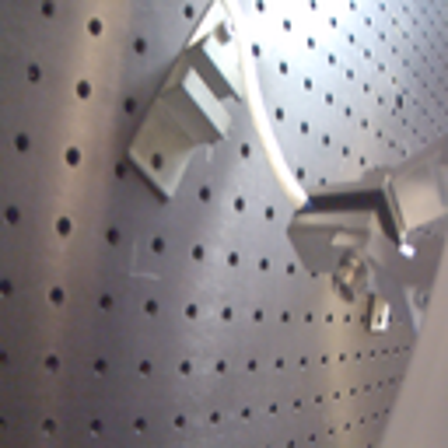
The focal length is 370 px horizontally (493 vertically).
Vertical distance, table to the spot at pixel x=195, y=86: 0.03 m
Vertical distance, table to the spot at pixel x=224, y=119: 0.03 m
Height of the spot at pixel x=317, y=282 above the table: 0.00 m
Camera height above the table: 0.17 m
